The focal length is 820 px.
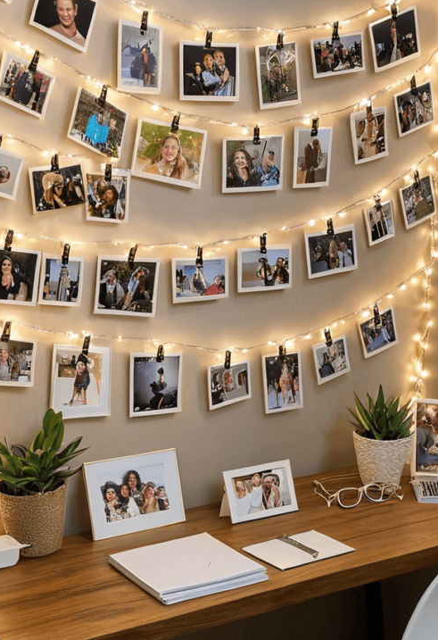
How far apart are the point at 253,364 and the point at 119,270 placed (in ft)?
1.58

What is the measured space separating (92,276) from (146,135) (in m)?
0.37

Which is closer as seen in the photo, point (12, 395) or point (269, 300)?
point (12, 395)

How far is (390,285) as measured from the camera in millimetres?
2466

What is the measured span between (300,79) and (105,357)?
3.02ft

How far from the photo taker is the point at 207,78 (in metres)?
2.09

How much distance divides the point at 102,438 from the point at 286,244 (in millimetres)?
724

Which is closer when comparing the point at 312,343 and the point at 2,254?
the point at 2,254

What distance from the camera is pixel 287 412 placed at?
7.65 feet

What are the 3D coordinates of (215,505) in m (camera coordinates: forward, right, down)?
(2.20, -0.01, 0.49)

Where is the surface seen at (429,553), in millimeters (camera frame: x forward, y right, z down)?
(1916, 487, 541)

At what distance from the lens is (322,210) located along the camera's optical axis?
2312mm

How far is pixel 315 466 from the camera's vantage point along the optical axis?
241 cm

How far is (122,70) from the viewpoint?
197cm

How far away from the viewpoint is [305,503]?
2.19 metres

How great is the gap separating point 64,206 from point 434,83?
1.23 metres

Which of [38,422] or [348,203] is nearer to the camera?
[38,422]

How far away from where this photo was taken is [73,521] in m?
2.02

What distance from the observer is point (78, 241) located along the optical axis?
6.45 feet

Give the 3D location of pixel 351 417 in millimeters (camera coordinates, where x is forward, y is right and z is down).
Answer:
(2461, 396, 290)

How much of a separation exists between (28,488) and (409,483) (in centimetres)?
112
